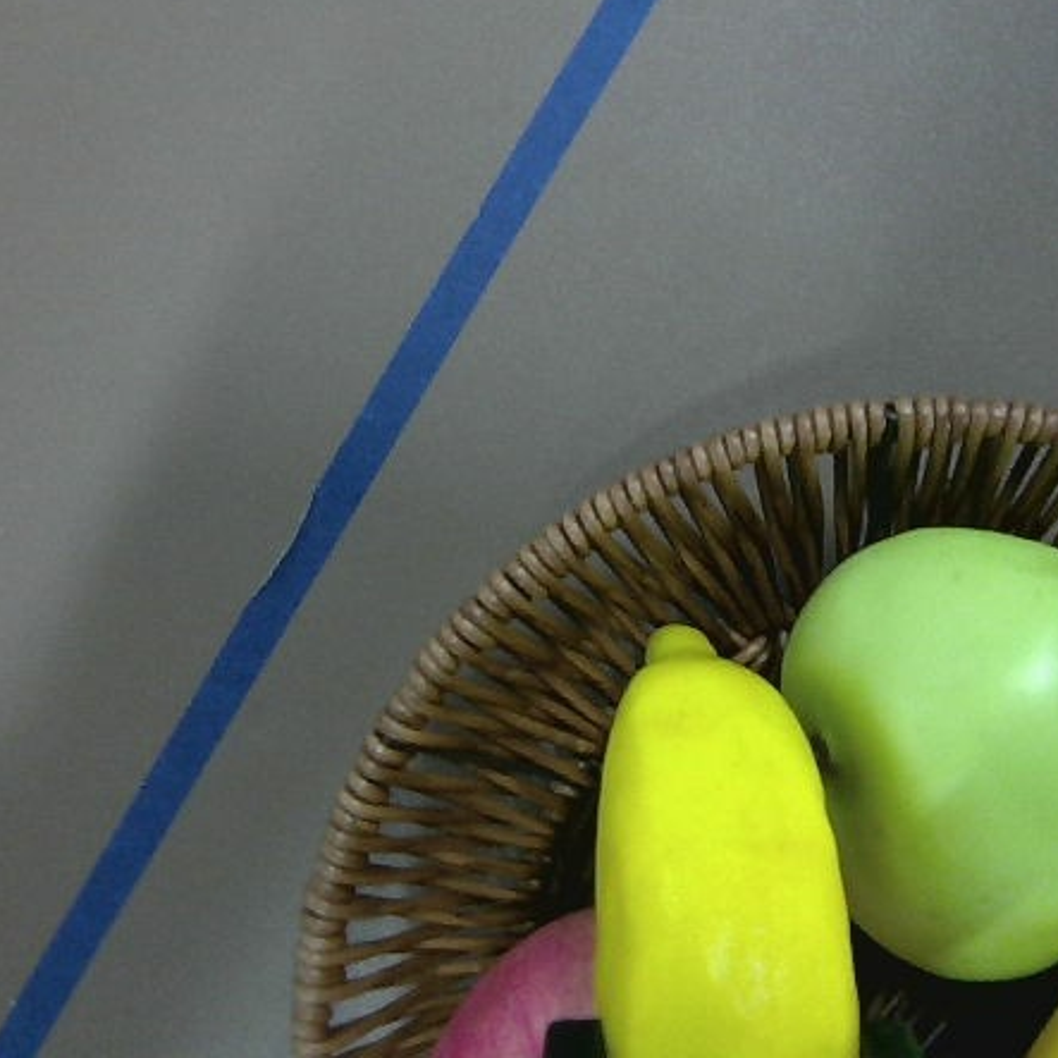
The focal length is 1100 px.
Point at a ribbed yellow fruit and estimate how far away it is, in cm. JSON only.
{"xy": [722, 956], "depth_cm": 13.4}
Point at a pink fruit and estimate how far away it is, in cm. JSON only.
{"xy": [538, 985], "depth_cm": 18.2}
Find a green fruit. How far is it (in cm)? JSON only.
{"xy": [1020, 746], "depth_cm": 16.5}
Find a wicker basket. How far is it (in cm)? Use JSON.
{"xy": [457, 844], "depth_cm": 21.8}
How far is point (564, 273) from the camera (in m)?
0.24
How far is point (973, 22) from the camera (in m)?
0.24
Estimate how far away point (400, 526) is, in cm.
24.3
